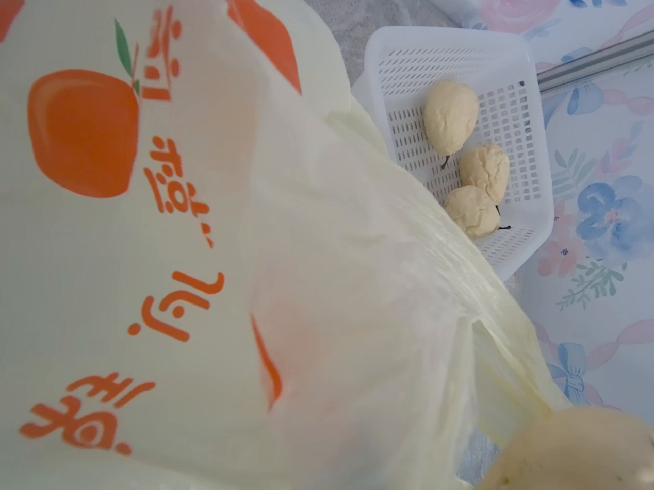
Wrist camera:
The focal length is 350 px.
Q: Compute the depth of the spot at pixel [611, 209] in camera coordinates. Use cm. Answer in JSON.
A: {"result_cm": 59.9}
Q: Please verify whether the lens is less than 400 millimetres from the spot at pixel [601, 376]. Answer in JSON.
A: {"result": false}
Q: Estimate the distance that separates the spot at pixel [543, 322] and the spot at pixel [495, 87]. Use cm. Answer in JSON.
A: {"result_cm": 45.8}
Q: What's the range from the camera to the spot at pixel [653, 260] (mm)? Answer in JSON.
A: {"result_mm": 551}
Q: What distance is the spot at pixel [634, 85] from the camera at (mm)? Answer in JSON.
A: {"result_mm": 578}
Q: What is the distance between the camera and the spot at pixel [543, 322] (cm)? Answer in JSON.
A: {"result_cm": 68.2}
